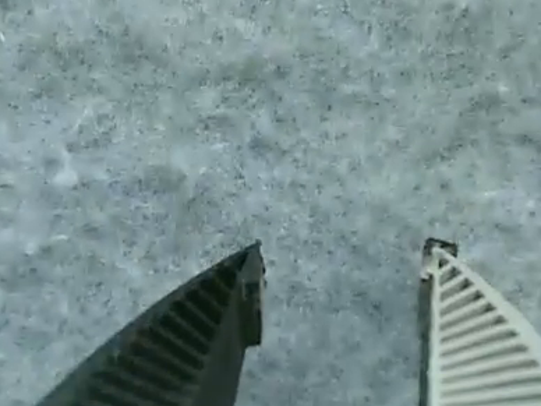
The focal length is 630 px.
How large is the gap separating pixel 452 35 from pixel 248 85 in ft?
0.146

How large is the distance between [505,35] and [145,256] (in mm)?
90

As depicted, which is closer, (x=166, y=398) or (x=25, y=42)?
(x=166, y=398)

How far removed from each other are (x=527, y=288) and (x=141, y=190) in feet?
0.276

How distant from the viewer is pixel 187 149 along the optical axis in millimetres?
139

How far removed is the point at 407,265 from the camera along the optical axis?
0.132 m

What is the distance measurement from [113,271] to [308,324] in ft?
0.147

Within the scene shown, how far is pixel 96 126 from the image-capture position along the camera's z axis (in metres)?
0.143

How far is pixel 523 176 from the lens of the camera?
128 mm

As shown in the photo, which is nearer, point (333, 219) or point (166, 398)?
point (166, 398)

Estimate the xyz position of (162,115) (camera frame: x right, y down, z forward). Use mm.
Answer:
(-24, -20, 140)

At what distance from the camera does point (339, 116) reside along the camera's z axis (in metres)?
0.134

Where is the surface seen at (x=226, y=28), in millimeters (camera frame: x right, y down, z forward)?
(-10, -39, 139)

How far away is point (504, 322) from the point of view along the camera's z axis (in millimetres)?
100

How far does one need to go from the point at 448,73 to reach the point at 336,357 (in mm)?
64

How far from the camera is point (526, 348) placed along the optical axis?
0.092m

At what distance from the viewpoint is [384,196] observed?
5.22 inches

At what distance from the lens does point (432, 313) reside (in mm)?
105

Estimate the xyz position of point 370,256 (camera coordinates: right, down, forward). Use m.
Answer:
(0.021, 0.011, 0.133)

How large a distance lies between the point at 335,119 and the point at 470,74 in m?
0.030

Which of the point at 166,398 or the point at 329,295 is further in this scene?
the point at 329,295
